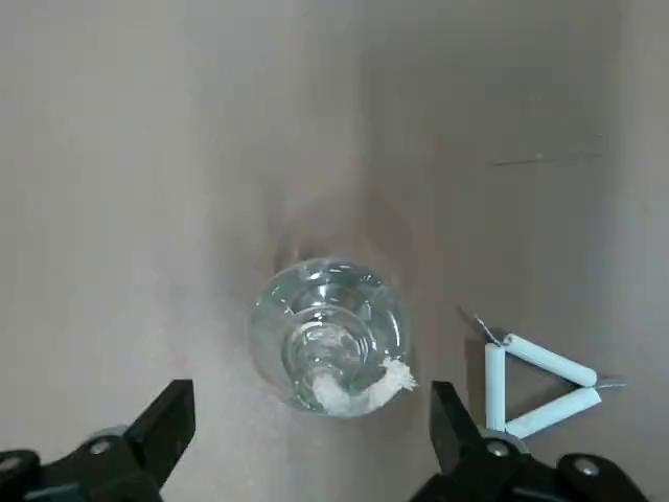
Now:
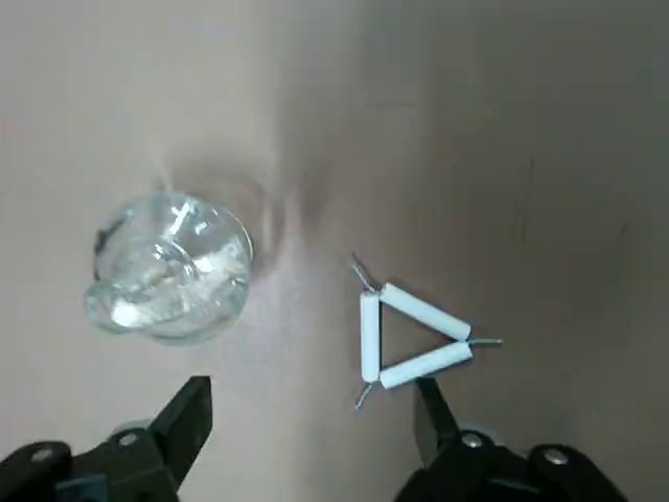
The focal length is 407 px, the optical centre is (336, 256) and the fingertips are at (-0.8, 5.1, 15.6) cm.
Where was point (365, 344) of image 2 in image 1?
[491, 395]
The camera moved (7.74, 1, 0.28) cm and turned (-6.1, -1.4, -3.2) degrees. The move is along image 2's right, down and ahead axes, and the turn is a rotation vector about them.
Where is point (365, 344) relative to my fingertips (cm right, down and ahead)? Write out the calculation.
Match in image 1: (491, 395)
Lens distortion: small
Without the rotation = (491, 395) rotated by (6.1, 1.4, 3.2) degrees = (491, 358)
Disparity in x = 491 - 365 = 126 px
Pixels from centre = 491 - 336 = 155 px
Depth = (focal length * move right - pixels from centre * move ahead) / disparity = (407 * 7.74 - 155 * 0.28) / 126 = (3150.18 - 43.4) / 126 = 3106.78 / 126 = 24.7 cm
Right of the camera = (x - centre x) * depth / focal length = (365 - 336) * 24.7 / 407 = 1.8 cm
Down from the camera = (y - centre y) * depth / focal length = (344 - 256) * 24.7 / 407 = 5.3 cm
Offset = (right, down, depth) - fingertips = (1.8, 5.3, 24.7) - (-0.8, 5.1, 15.6) = (2.6, 0.2, 9.1) cm
Between the fingers? no
